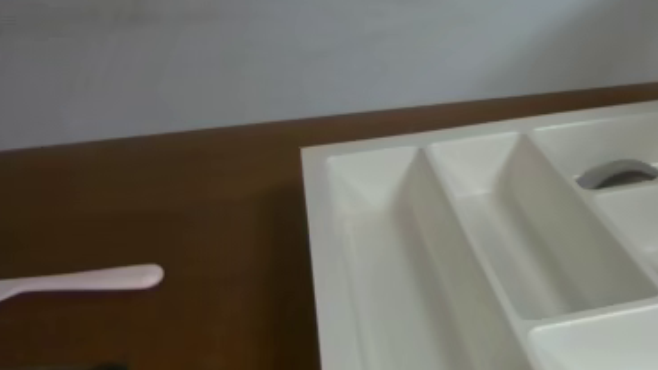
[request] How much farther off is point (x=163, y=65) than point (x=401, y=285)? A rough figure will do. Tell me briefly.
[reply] Close to 22 centimeters.
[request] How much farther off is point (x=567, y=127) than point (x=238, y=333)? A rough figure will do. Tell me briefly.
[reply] Close to 8 centimeters.
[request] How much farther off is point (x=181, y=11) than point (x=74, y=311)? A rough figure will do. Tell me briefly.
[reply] Close to 17 centimeters.
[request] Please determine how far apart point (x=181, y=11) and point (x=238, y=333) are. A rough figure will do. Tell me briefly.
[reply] Around 34 centimeters.
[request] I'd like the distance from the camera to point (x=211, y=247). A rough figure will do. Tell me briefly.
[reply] It's 44 centimeters away.
